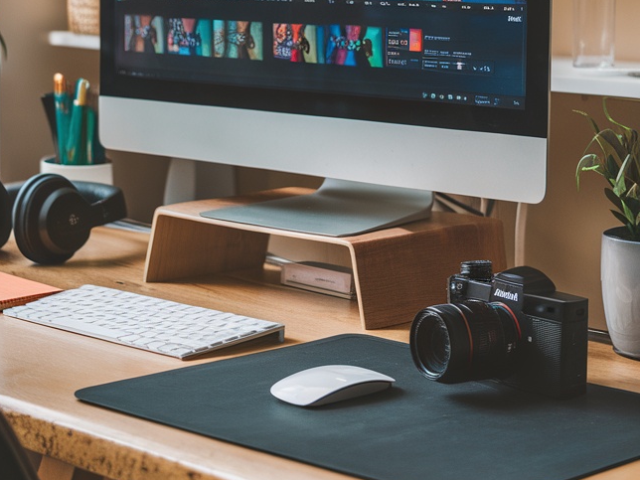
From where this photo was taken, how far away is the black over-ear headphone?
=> 2.34 meters.
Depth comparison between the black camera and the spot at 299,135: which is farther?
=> The spot at 299,135.
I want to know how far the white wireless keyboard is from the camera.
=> 2.08 meters.
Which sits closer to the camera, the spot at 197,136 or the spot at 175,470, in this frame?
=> The spot at 175,470.
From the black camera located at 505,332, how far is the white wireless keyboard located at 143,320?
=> 0.39 meters.
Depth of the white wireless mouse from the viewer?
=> 1.84 meters.
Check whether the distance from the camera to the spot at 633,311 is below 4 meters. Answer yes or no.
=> Yes.
